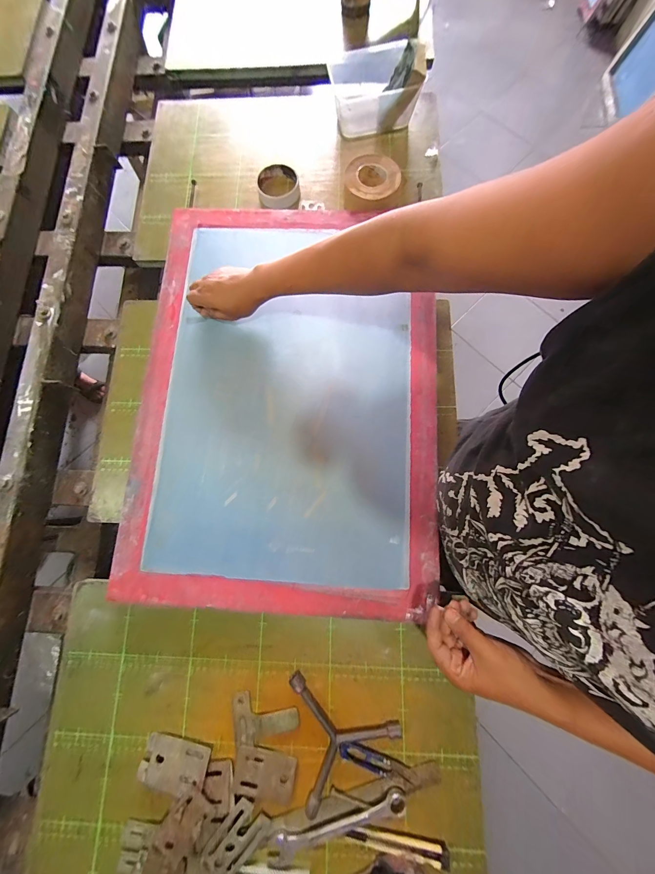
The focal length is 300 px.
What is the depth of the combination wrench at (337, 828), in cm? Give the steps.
Opposite edges: (270, 849), (404, 792)
Physical span across the view ≈ 18.9 cm
Apparent span = √((404 − 270)² + (849 − 792)²) = 146 px
Distance = focal length × physical span ÷ apparent span = 300 × 18.9 ÷ 146 = 38.8 cm
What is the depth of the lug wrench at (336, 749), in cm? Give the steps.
Opposite edges: (307, 684), (307, 817)
Physical span across the view ≈ 17.7 cm
Apparent span = 817 − 684 = 133 px
Distance = focal length × physical span ÷ apparent span = 300 × 17.7 ÷ 133 = 39.9 cm
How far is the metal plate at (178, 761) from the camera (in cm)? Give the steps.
Opposite edges: (140, 761), (204, 779)
Physical span across the view ≈ 9.0 cm
Apparent span = √((204 − 140)² + (779 − 761)²) = 66 px
Distance = focal length × physical span ÷ apparent span = 300 × 9.0 ÷ 66 = 40.9 cm
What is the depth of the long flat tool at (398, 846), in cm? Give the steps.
Opposite edges: (347, 833), (450, 864)
Physical span across the view ≈ 13.5 cm
Apparent span = √((450 − 347)² + (864 − 833)²) = 108 px
Distance = focal length × physical span ÷ apparent span = 300 × 13.5 ÷ 108 = 37.5 cm
